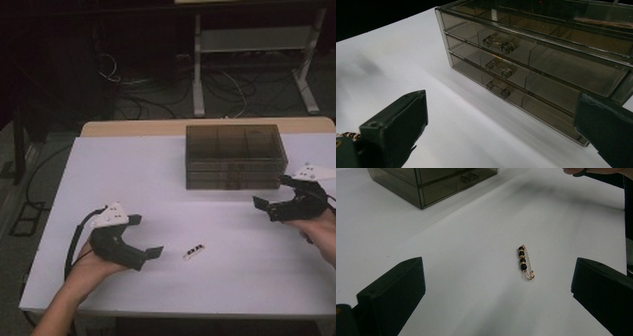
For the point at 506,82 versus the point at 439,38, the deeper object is the point at 439,38.
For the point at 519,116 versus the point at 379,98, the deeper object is the point at 379,98.
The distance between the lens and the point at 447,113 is 8 in.
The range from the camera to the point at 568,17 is 9 in.
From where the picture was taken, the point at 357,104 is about 10 in away.
